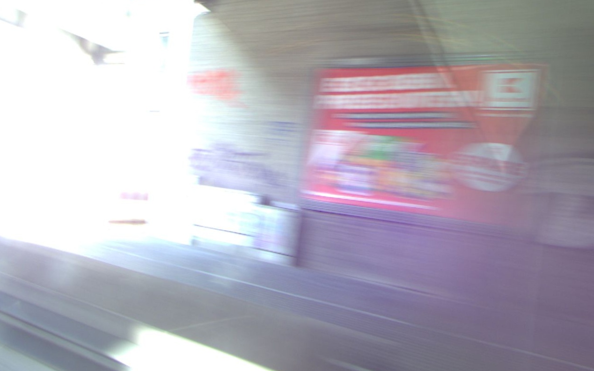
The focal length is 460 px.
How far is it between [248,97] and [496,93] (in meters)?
8.42

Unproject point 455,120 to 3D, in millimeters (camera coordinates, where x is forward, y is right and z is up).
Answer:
(8091, 2660, 1055)

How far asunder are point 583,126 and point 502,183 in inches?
13.6

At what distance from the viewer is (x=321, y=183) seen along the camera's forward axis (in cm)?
906

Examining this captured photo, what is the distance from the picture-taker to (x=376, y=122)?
865cm

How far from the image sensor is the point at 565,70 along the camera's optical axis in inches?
76.2

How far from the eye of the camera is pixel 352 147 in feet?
29.0

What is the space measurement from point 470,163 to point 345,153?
2189 millimetres

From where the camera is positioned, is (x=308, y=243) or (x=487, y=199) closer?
(x=487, y=199)

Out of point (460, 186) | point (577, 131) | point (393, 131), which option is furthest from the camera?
point (393, 131)

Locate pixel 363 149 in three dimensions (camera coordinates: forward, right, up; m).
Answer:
(8.74, 1.23, 0.65)

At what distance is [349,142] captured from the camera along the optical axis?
29.1 ft

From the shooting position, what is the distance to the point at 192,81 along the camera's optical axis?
35.6 ft

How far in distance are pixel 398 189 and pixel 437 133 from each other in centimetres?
113

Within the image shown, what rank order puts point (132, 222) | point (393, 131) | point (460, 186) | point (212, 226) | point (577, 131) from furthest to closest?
point (132, 222) > point (212, 226) > point (393, 131) > point (460, 186) > point (577, 131)

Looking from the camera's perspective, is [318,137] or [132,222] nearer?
[318,137]

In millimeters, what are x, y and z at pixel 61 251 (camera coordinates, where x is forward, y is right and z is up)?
(7157, -3811, -1034)

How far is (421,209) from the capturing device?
822cm

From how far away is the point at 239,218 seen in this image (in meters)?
9.36

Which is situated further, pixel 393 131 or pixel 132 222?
pixel 132 222

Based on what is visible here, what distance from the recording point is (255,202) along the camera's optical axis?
9.35m

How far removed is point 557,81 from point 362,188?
22.3 ft

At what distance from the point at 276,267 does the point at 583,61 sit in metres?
7.01
